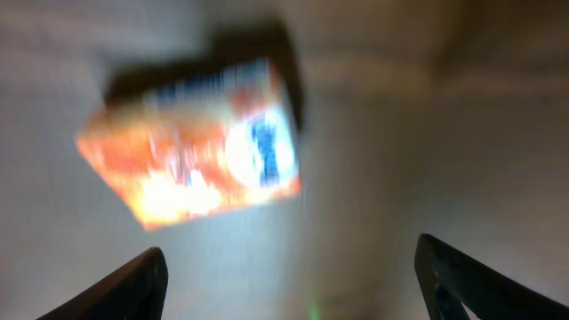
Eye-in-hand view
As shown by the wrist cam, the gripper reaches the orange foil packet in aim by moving up.
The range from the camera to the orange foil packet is 100 mm.
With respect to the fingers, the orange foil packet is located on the left.
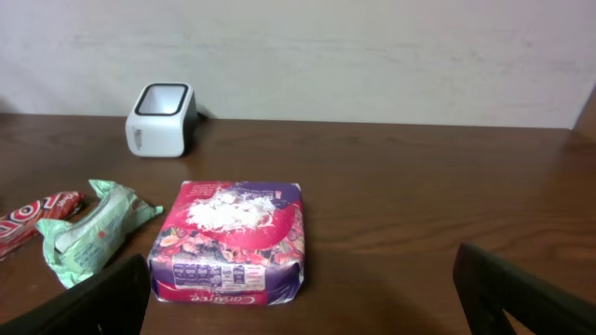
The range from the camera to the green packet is 270 mm.
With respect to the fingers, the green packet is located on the left.
